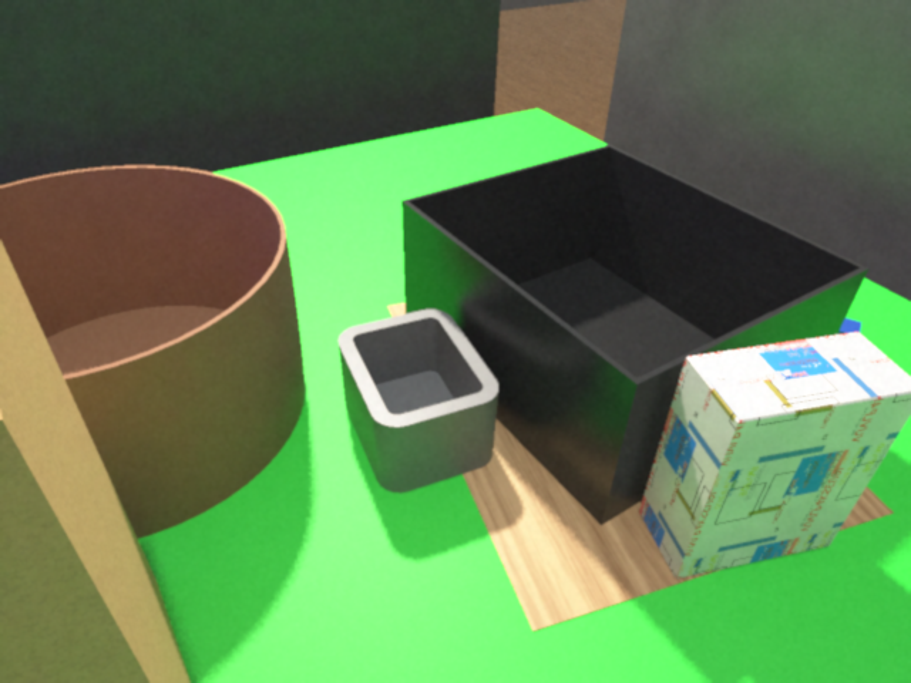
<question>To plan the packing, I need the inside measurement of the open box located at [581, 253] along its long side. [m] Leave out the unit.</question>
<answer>0.19</answer>
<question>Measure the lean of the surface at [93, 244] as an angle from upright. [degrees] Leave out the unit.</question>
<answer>1</answer>
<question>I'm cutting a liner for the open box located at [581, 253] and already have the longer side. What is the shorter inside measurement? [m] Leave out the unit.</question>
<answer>0.17</answer>
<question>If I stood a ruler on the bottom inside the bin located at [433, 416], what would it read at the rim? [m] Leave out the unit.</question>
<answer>0.04</answer>
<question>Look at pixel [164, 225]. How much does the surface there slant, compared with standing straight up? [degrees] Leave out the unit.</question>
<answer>1</answer>
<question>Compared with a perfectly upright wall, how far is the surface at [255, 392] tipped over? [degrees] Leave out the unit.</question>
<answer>1</answer>
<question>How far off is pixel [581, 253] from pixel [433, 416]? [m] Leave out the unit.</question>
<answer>0.25</answer>
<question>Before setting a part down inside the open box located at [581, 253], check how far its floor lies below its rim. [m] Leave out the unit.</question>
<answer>0.09</answer>
